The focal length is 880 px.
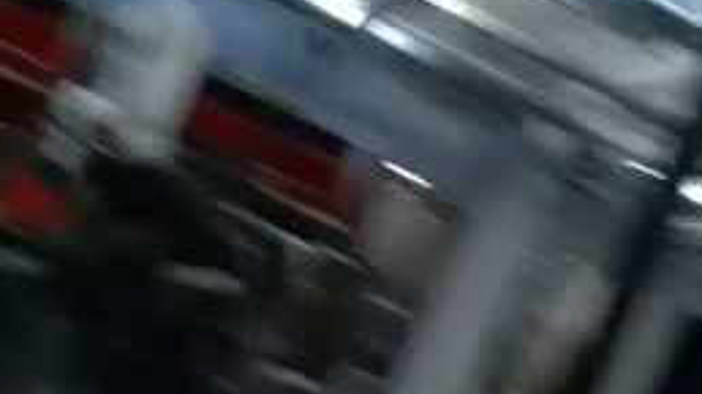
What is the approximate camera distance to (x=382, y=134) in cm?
400.7

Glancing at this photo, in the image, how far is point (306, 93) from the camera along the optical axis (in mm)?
3964

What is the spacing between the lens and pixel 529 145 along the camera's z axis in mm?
4108

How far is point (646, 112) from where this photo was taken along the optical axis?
393.4 cm

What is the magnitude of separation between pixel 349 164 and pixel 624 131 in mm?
1249

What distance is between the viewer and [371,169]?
3.90 m

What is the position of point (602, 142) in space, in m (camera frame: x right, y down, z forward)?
(1.133, -0.236, 4.019)

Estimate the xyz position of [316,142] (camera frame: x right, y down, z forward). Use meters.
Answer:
(-0.146, -0.226, 3.891)

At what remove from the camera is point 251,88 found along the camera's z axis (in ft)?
12.67

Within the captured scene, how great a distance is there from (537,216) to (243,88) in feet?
4.66

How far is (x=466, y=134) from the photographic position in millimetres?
4101

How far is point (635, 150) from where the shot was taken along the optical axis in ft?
13.13

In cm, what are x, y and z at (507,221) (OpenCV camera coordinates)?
(70.3, 11.7, 397.6)

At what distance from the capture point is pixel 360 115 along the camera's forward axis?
400.8 cm
